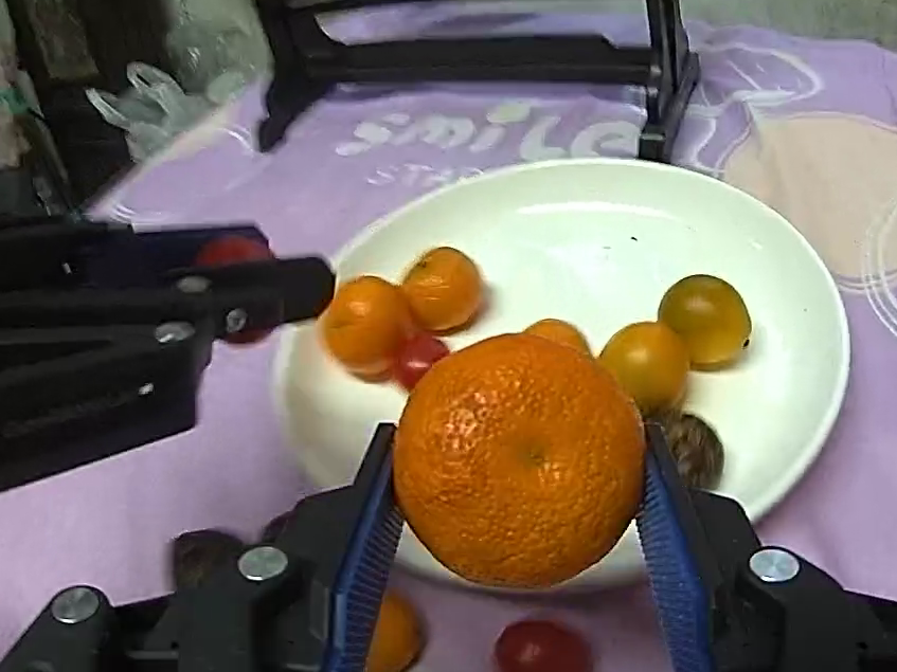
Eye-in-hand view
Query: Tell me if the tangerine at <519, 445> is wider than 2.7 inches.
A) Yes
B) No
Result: B
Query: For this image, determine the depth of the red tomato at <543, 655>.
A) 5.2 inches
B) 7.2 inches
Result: B
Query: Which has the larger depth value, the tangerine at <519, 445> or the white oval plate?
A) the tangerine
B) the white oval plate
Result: B
